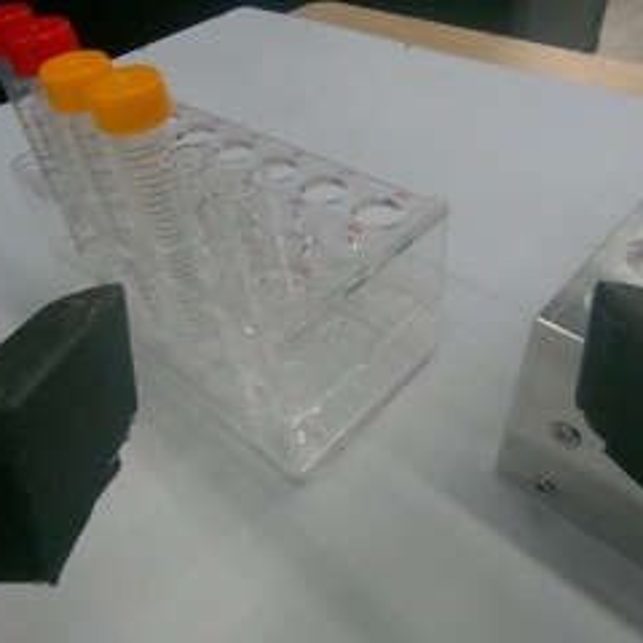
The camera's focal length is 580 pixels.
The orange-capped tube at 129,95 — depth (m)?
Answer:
about 0.149 metres
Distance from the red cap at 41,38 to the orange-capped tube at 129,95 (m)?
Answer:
about 0.049 metres
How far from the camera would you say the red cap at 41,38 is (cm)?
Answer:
about 17.2 centimetres
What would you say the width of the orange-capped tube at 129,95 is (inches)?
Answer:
about 0.7 inches
